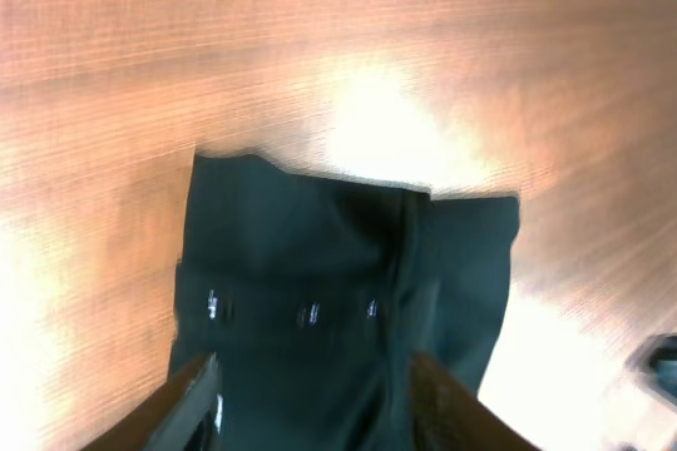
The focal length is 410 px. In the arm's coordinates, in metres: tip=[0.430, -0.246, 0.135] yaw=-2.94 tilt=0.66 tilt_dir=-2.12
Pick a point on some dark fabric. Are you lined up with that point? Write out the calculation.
Dark fabric: pixel (370, 256)
Spot straight below the gripper: (192, 289)
Error right in the image ≈ 0.115 m
Error up in the image ≈ 0.016 m
Image right, in the arm's axes = (cos(yaw), sin(yaw)) = (cos(-2.94), sin(-2.94)) = (-0.980, -0.200)
Image up, in the arm's axes = (-sin(yaw), cos(yaw)) = (0.200, -0.980)
Move = error right × image right + error up × image up = 0.115 × (-0.980, -0.200) + 0.016 × (0.200, -0.980) = (-0.110, -0.039) m
New position = tip + move = (0.430, -0.246) + (-0.110, -0.039) = (0.320, -0.285) m
Distance to move = √((-0.110)² + (-0.039)²) = 0.117 m
Lined up (within 0.02 m)? 0.117 ≥ 0.02, so no
